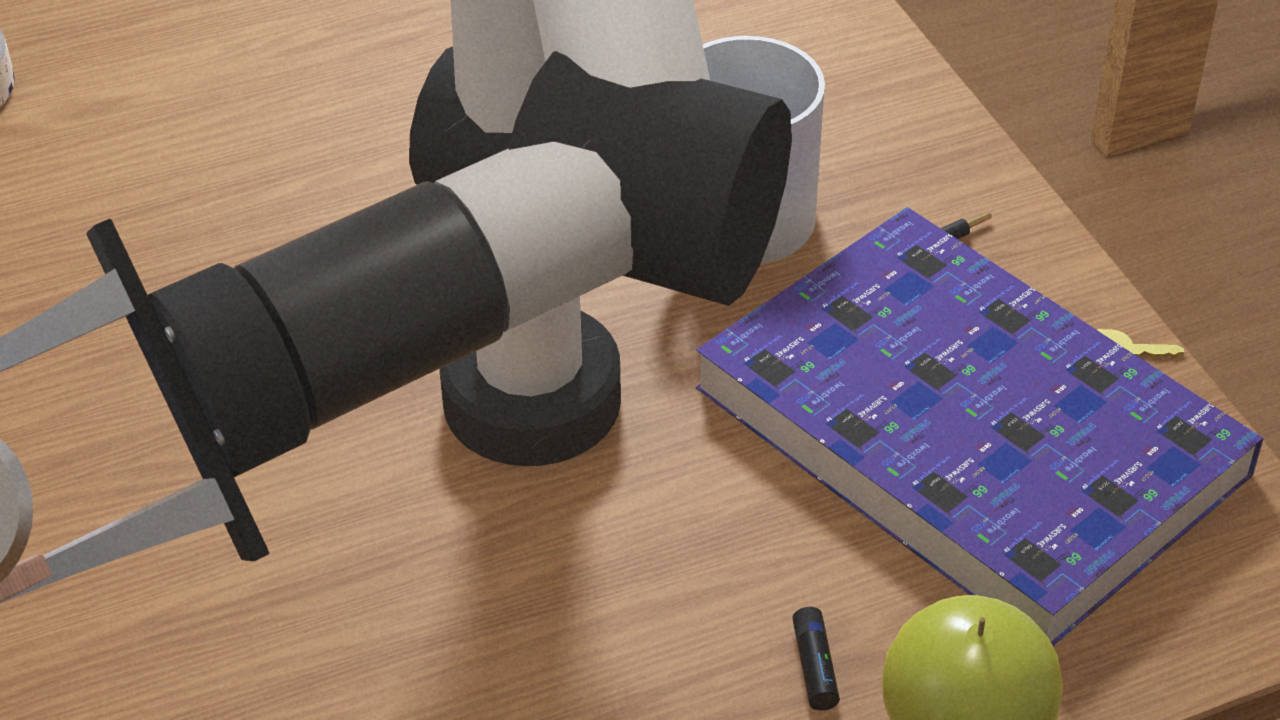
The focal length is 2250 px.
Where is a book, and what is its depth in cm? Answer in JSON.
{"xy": [978, 421], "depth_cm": 111.5}
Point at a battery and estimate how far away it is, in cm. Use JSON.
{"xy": [815, 659], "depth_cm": 103.1}
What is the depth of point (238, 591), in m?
1.08
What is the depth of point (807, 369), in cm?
114.1
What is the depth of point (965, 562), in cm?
106.6
